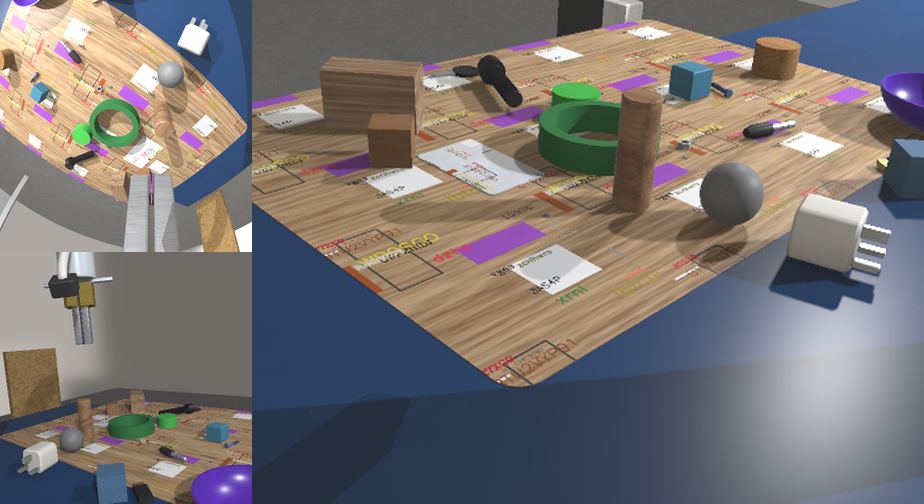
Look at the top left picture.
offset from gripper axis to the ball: 29 millimetres to the right; 48 millimetres up
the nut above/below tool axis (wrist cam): 12 millimetres up
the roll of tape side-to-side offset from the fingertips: 83 millimetres to the left
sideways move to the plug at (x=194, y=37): 62 millimetres to the right
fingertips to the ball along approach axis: 145 millimetres
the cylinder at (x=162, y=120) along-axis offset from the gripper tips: 114 millimetres
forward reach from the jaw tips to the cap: 168 millimetres
